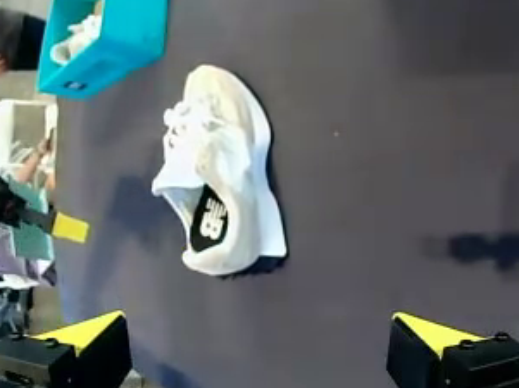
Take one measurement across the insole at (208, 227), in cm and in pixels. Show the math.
Actual size ≈ 6.7 cm
Edge pixels: (203, 251), (216, 196)
Size in the image = √((216 − 203)² + (251 − 196)²) = 57 px
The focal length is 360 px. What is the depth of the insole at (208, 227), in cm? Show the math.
Depth = focal length × actual size / size in the image = 360 × 6.7 / 57 = 42.3 cm
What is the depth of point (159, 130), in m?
0.63
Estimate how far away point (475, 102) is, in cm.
30.9
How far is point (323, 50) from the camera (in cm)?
42.1
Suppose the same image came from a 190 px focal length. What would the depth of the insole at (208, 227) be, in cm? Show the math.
Depth = focal length × actual size / size in the image = 190 × 6.7 / 57 = 22.3 cm
